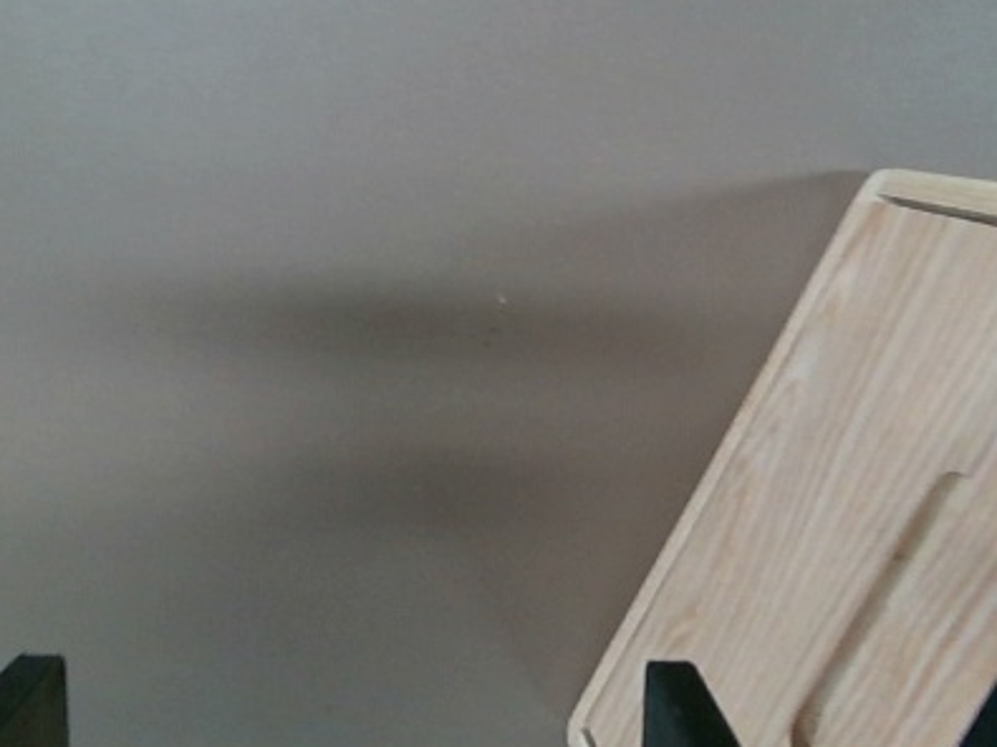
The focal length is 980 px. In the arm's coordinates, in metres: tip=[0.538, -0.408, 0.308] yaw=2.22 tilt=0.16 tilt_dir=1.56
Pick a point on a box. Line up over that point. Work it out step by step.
Box: at (945, 548)
Spot straight below the gripper: (308, 255)
Offset right in the picture ≈ 0.214 m
Offset up in the picture ≈ -0.077 m
Picture right, in the arm's axes = (cos(yaw), sin(yaw)) = (cos(2.22), sin(2.22)) = (-0.605, 0.797)
Picture up, in the arm's axes = (-sin(yaw), cos(yaw)) = (-0.797, -0.605)
Move = offset right × picture right + offset up × picture up = 0.214 × (-0.605, 0.797) + (-0.077) × (-0.797, -0.605) = (-0.068, 0.217) m
Target = tip + move = (0.538, -0.408) + (-0.068, 0.217) = (0.470, -0.191) m
Distance to move = √((-0.068)² + 0.217²) = 0.227 m
Lined up to begin with (within 0.02 m)? 0.227 ≥ 0.02, so no
